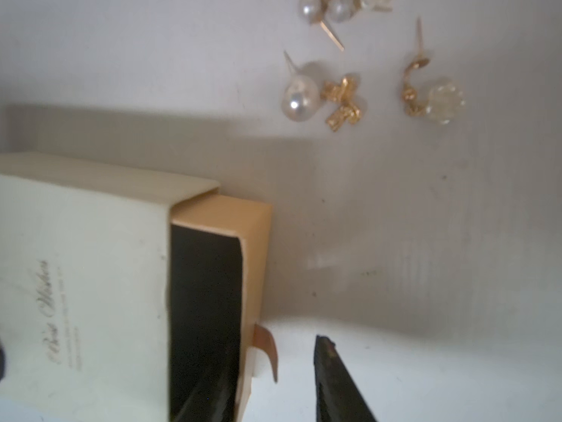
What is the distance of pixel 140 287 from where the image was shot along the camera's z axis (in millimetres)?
79

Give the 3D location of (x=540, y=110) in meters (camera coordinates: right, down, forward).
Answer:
(0.082, -0.030, 0.086)

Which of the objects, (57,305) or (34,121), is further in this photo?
(34,121)

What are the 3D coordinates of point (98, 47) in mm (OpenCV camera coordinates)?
(-72, -60, 97)

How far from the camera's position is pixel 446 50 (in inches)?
3.33

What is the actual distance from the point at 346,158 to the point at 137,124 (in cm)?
8.4

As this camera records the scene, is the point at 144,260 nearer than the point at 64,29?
Yes

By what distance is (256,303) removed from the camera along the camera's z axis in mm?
98

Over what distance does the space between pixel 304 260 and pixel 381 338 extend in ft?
0.149

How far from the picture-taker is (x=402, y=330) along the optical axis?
4.26 inches

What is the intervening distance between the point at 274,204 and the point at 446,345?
8.8cm

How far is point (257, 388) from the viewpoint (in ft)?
0.409

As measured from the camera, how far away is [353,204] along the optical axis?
0.099 m

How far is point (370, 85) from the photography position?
0.293ft

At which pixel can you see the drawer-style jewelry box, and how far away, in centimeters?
(60, 272), 8.4 centimeters

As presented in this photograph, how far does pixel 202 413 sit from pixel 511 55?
0.131 m

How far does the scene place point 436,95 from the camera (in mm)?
86
